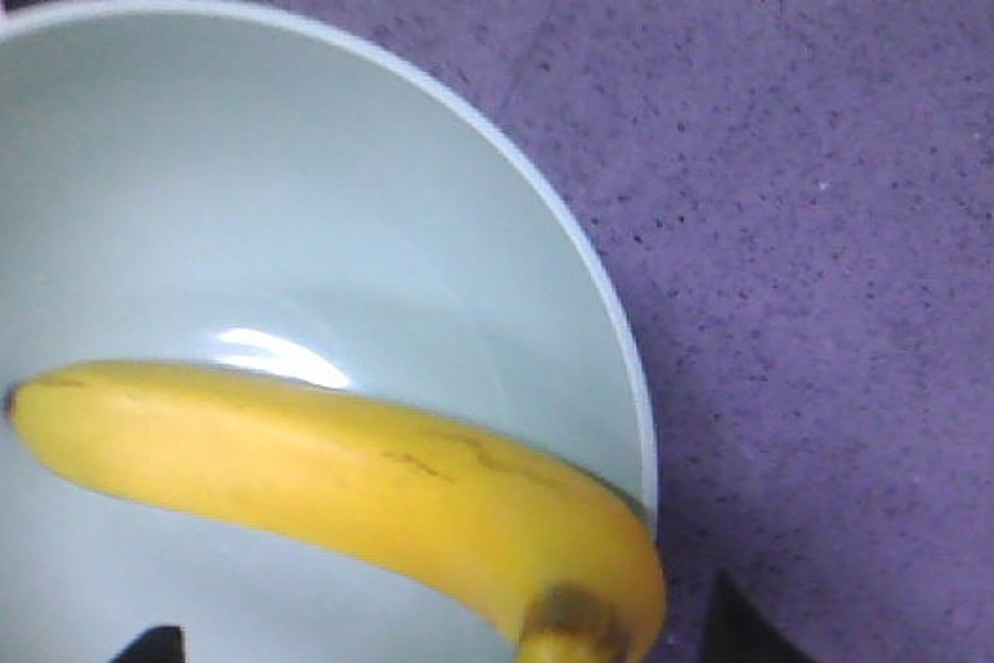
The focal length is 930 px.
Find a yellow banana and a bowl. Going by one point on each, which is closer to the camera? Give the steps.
Yellow banana: at (430, 497), depth: about 21.6 cm
Bowl: at (195, 180), depth: about 24.7 cm
Comparison: 21.6 < 24.7
Answer: yellow banana
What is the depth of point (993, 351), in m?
0.337
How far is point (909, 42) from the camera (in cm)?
34.5
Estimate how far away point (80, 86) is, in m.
0.210
